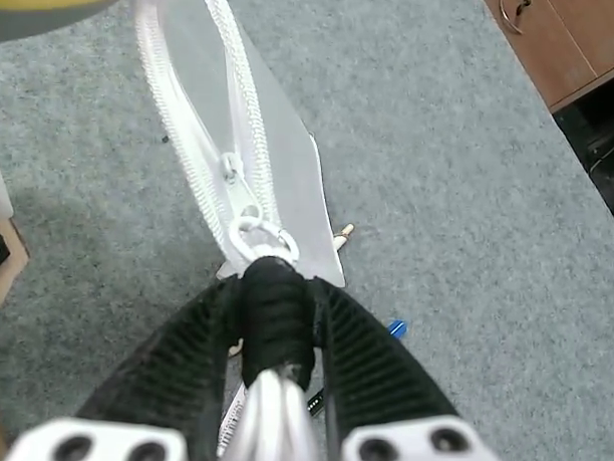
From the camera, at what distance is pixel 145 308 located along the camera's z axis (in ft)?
1.019

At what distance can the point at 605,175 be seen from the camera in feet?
5.086

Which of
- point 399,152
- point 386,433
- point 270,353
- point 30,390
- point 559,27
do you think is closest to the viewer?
point 386,433

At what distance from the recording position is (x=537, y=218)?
0.428m

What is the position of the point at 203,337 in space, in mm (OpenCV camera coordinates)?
(-24, 25, 105)

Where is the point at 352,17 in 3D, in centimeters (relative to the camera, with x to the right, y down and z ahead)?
(4.3, -19.9, 42.4)

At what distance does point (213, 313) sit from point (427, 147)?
1.120 feet

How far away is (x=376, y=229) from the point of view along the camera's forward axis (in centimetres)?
37.5

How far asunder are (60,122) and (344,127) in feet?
0.713

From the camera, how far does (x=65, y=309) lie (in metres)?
0.298

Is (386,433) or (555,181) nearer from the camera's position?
(386,433)

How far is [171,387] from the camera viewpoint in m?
0.089

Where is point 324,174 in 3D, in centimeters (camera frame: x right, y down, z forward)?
(1.5, -4.7, 37.4)

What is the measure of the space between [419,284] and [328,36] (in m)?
0.235

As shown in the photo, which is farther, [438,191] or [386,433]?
[438,191]

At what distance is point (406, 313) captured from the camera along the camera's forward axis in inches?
14.36

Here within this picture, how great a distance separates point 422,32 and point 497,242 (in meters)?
0.217

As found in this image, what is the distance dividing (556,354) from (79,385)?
0.379 meters

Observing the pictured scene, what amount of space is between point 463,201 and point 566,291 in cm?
13.0

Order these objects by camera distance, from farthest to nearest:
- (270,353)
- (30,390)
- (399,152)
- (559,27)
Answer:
(559,27) → (399,152) → (30,390) → (270,353)

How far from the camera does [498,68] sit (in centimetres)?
46.0

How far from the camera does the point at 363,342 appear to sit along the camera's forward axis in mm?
103
